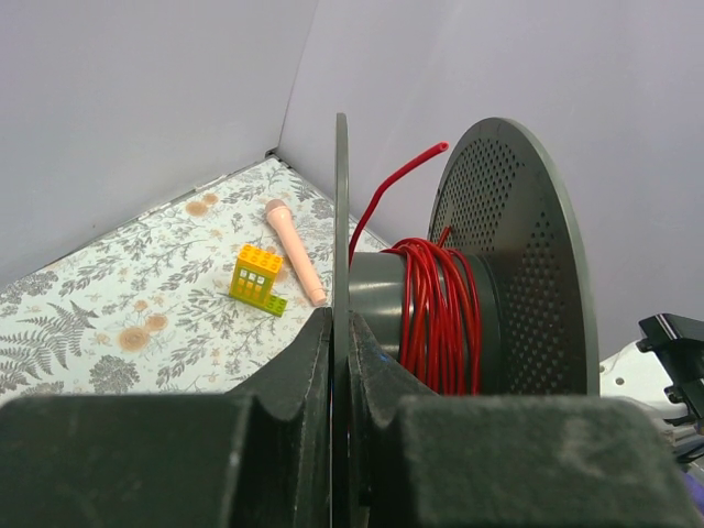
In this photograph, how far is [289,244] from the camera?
0.804 meters

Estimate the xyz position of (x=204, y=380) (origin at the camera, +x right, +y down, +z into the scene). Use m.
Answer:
(-0.202, 0.162, 0.623)

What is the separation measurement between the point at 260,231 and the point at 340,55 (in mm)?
371

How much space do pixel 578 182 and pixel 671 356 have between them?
0.401 metres

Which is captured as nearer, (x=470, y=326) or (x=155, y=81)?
(x=470, y=326)

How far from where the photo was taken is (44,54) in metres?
0.474

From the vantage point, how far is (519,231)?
6.09 inches

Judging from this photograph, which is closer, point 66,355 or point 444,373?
point 444,373

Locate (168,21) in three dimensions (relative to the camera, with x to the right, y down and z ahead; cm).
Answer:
(-23.5, -33.2, 57.4)

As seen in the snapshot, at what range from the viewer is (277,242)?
837mm

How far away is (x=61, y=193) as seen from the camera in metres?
0.606

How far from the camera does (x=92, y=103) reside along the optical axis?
56.0 centimetres

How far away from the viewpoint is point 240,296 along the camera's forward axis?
0.717m

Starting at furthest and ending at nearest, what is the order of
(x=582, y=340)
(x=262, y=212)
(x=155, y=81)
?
(x=262, y=212) > (x=155, y=81) > (x=582, y=340)

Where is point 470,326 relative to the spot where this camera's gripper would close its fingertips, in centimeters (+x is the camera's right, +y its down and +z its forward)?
(4.9, 0.4, 1.3)

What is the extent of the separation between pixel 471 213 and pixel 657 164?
23.89 inches

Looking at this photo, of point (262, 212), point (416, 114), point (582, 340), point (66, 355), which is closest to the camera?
point (582, 340)

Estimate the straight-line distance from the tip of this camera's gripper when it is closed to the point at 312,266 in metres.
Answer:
0.642

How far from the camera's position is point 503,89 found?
69.8cm

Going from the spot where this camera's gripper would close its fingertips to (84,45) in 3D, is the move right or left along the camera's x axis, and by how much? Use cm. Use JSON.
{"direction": "left", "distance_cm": 30.5}

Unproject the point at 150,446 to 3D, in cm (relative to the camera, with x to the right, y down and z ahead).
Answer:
(-1.4, 1.3, 3.2)

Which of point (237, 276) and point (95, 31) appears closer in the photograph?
point (95, 31)

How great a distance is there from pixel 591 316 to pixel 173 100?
70.1 centimetres

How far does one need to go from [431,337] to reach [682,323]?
14.16 inches

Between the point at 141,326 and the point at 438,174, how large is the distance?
0.589 m

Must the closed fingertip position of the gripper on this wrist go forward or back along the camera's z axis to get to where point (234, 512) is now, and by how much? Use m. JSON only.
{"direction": "back", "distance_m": 0.112}

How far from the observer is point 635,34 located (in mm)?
572
